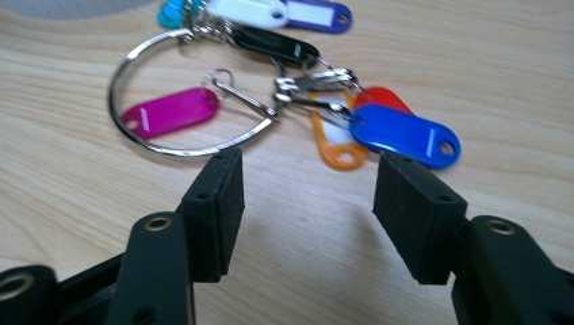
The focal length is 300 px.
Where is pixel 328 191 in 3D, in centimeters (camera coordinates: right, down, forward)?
(1.7, 1.2, 12.2)

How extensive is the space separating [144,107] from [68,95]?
0.154 ft

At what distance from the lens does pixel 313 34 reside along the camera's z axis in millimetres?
172

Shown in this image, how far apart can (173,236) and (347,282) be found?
0.069 meters

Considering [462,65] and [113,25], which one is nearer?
[462,65]

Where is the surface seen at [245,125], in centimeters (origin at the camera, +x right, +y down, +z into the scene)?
(-1.9, -1.7, 13.9)

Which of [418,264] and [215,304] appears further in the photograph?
[215,304]

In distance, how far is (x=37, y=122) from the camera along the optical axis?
0.142m

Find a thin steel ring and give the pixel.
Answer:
(113,90)

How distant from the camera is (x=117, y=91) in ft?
0.499

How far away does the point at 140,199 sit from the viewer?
0.398ft

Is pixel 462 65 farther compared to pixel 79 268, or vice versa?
pixel 462 65

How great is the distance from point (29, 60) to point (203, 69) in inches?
3.96

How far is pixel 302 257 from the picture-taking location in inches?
4.30

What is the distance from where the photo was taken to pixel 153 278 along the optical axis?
49 mm

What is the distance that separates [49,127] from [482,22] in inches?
9.65

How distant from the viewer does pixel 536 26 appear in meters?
0.174

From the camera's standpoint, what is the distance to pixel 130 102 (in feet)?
0.485
